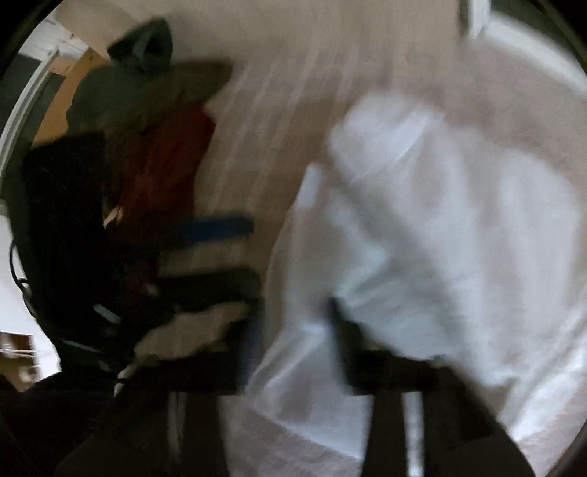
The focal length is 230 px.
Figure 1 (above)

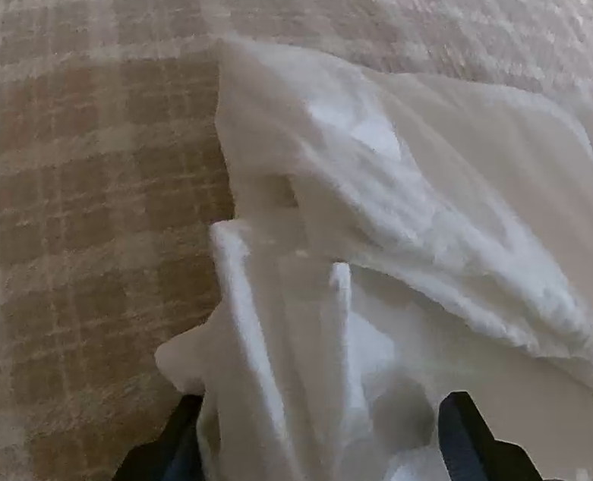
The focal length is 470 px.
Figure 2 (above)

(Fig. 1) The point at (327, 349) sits 12.7 centimeters from the camera.
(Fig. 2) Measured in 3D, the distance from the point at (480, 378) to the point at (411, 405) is 2.8 centimeters.
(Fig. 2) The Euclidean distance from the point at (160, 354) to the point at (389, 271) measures 6.2 centimeters.
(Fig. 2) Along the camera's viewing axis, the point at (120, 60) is 14.5 centimeters out.
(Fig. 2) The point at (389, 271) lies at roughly 11.8 centimeters from the camera.
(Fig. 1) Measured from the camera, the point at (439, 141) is 11.6 centimeters away.
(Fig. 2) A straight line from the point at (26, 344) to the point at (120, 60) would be 9.8 centimeters long.
